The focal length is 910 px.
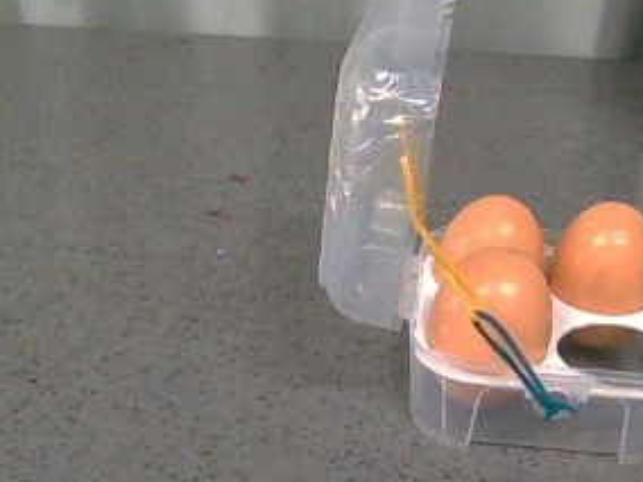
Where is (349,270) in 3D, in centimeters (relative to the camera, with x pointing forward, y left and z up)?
(29.6, -1.0, -1.0)

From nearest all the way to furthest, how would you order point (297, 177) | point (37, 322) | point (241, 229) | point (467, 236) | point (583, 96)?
point (467, 236) < point (37, 322) < point (241, 229) < point (297, 177) < point (583, 96)

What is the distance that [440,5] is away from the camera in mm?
286

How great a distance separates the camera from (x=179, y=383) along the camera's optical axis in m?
0.34

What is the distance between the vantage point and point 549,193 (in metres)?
0.50

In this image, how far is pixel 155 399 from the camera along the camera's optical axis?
332mm

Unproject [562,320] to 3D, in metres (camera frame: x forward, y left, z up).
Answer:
(0.310, -0.085, -0.028)

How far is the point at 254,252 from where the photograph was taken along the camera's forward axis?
435 mm

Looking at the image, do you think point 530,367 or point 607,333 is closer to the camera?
point 530,367

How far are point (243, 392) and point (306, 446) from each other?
0.04 meters

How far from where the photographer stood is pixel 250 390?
337 mm

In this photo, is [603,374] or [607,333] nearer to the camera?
[603,374]

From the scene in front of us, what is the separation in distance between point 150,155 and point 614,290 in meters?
0.31

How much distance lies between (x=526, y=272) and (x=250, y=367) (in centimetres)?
11.5

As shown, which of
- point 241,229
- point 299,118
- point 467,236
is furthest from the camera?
point 299,118

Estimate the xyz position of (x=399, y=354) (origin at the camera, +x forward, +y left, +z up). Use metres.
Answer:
(0.357, -0.031, -0.045)

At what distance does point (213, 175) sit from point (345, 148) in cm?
25.7

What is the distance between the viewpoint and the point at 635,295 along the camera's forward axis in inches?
12.45

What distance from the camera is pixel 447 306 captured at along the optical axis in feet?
0.98

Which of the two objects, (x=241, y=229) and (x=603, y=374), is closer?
(x=603, y=374)

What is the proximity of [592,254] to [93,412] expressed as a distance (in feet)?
0.61

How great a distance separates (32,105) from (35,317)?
0.27 meters

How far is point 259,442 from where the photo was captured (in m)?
0.31
